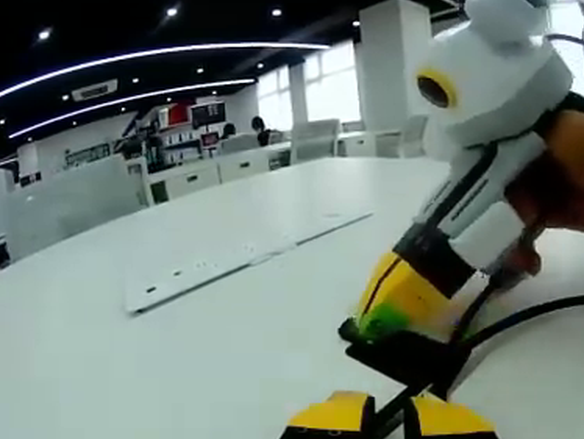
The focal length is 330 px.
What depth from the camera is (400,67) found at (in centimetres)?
381.8

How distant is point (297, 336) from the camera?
0.622 ft

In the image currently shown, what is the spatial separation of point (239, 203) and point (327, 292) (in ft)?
1.308

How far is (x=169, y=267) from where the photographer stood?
13.71 inches

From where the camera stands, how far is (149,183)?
2.003 metres

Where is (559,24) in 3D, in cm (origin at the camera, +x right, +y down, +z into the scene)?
(336.3, -283.8, 277.8)

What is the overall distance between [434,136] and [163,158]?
4333mm

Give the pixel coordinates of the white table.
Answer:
(63,399)

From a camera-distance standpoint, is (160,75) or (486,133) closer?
(486,133)

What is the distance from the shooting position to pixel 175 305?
0.851 feet

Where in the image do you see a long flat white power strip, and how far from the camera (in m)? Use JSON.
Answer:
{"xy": [233, 261], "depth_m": 0.327}

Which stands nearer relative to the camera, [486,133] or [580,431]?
[580,431]

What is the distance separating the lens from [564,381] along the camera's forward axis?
9.6 centimetres

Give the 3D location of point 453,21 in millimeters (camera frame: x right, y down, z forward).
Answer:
(2444, -3424, 4317)

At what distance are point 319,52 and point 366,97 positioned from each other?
1997mm

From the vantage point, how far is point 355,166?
0.832 meters

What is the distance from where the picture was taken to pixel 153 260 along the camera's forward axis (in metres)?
0.385

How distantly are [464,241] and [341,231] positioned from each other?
23.0 cm

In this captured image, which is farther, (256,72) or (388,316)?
(256,72)
